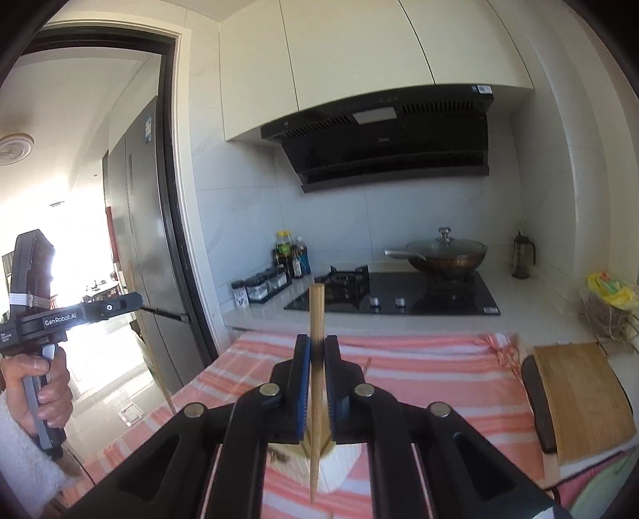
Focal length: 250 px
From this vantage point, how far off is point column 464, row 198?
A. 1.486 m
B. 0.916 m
B.

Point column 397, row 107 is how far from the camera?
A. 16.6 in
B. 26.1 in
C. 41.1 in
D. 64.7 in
B.

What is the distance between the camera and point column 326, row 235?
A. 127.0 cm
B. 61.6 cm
A.

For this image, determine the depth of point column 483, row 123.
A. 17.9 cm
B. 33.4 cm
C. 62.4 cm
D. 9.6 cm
C.

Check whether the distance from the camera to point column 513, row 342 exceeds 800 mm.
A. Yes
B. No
B.

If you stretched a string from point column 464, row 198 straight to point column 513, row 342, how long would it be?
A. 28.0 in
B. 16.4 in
A.

